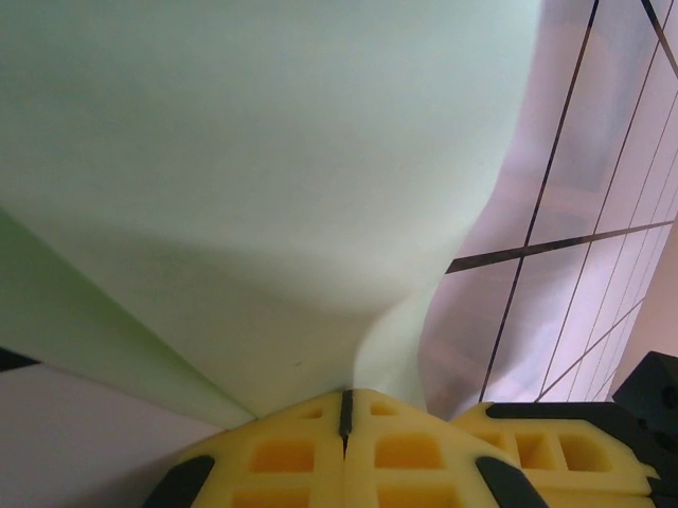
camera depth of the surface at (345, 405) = 81mm
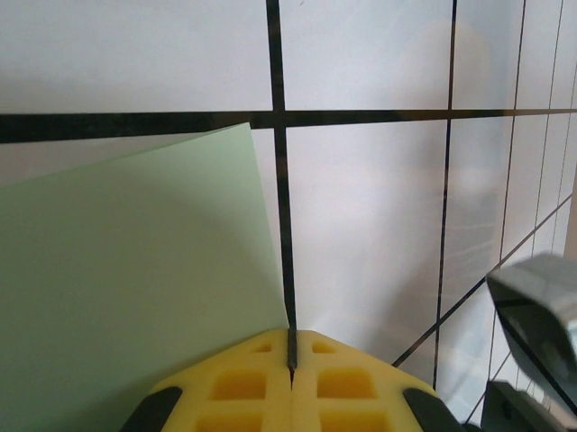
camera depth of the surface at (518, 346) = 124mm
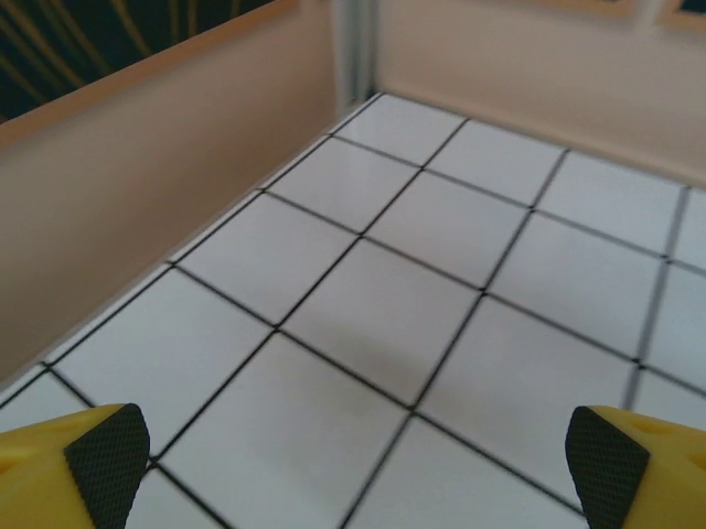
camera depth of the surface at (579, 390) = 250mm
